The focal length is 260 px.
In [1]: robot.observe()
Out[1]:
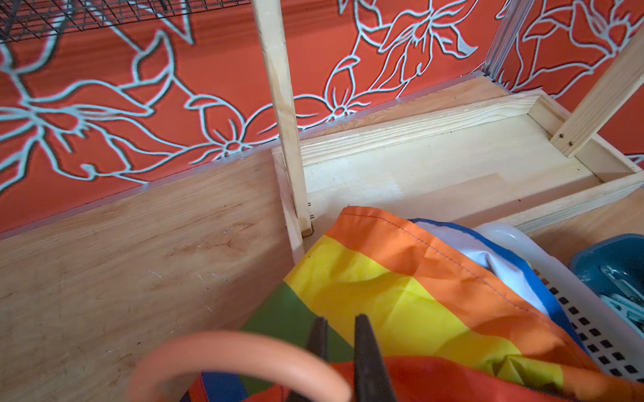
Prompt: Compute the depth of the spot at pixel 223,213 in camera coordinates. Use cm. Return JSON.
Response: {"value_cm": 42.3}

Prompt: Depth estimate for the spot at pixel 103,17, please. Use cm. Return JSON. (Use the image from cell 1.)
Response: {"value_cm": 29.9}

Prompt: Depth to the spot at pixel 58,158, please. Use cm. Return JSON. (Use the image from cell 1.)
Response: {"value_cm": 39.6}

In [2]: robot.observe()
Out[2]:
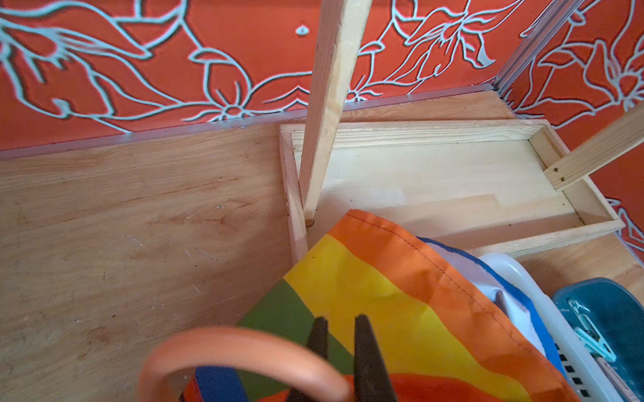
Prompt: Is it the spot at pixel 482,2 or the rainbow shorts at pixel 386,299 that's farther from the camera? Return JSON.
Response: {"value": "spot at pixel 482,2"}

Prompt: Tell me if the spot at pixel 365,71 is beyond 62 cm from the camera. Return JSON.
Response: {"value": false}

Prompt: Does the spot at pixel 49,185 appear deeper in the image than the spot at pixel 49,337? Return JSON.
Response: {"value": true}

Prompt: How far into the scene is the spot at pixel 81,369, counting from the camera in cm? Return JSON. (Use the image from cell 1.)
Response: {"value_cm": 32.2}

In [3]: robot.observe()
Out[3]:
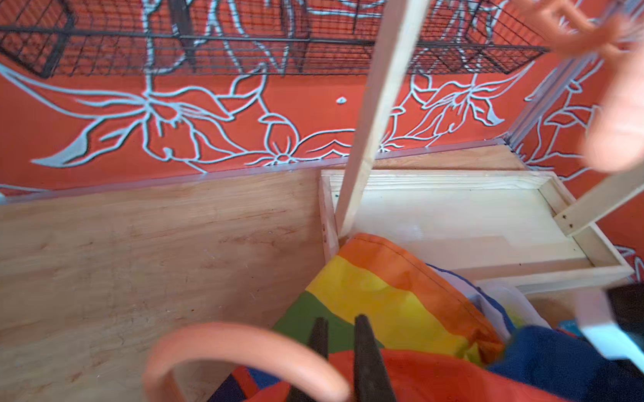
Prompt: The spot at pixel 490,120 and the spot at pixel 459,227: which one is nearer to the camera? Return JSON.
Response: {"value": "spot at pixel 459,227"}

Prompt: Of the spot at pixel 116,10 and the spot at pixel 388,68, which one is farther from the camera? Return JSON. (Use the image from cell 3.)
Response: {"value": "spot at pixel 116,10"}

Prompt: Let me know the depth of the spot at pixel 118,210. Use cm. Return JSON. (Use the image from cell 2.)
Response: {"value_cm": 35.2}

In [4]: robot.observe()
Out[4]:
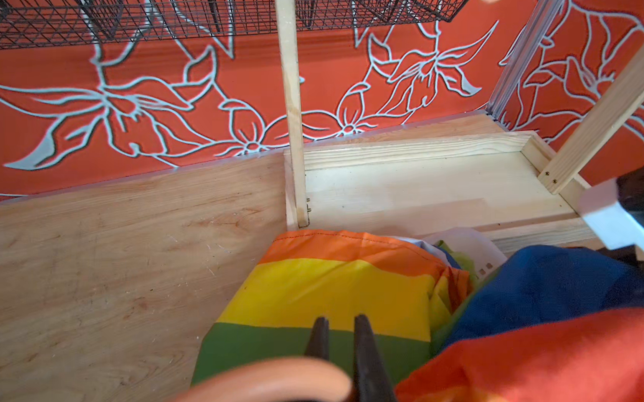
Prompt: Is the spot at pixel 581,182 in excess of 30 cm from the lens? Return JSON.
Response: {"value": true}

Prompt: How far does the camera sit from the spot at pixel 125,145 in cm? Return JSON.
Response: {"value_cm": 49.9}

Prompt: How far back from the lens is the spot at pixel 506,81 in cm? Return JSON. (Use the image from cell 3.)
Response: {"value_cm": 56.8}

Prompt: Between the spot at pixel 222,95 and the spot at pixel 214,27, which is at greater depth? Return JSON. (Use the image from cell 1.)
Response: {"value": "spot at pixel 222,95"}

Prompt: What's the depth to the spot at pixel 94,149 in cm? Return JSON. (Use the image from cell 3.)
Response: {"value_cm": 44.8}

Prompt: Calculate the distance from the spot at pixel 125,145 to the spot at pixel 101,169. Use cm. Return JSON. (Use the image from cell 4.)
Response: {"value_cm": 7.1}

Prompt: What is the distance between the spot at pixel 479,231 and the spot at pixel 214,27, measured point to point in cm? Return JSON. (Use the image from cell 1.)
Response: {"value_cm": 42.3}

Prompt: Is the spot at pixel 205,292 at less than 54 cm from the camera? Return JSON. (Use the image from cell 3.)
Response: {"value": true}

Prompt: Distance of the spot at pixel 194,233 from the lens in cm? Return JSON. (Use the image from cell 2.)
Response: {"value_cm": 35.3}

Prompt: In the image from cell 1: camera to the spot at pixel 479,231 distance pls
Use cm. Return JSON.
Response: {"value_cm": 28.5}

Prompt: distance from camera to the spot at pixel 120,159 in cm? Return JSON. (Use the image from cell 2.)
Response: {"value_cm": 38.1}

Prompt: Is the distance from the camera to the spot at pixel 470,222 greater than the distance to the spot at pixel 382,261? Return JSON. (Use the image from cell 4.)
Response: {"value": true}

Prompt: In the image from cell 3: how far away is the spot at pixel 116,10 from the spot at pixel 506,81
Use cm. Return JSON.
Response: {"value_cm": 73.3}

